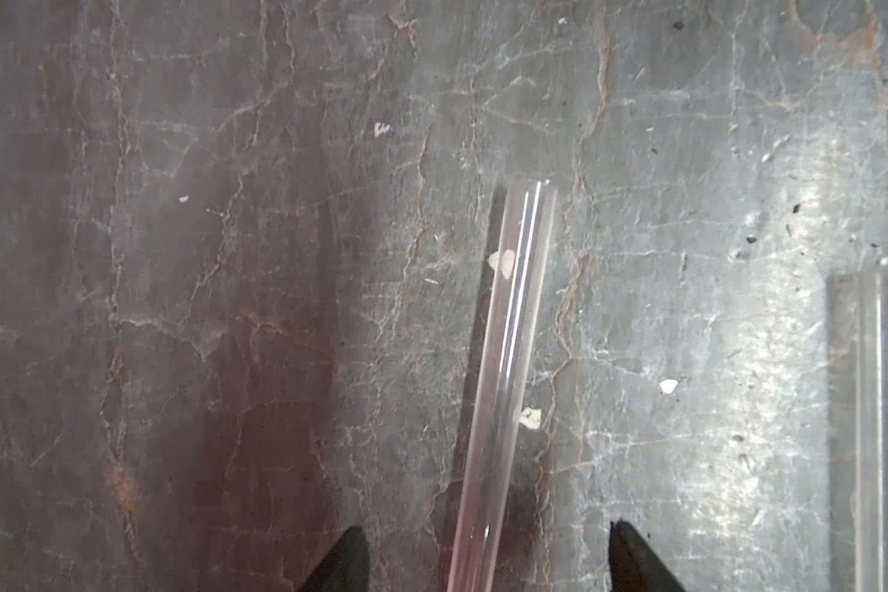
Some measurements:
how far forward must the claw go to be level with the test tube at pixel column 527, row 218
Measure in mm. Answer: 69 millimeters or so.
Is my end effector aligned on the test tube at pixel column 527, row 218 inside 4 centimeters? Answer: no
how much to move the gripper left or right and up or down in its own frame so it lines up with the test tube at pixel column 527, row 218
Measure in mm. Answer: Move the gripper 12 millimeters right and 54 millimeters up.
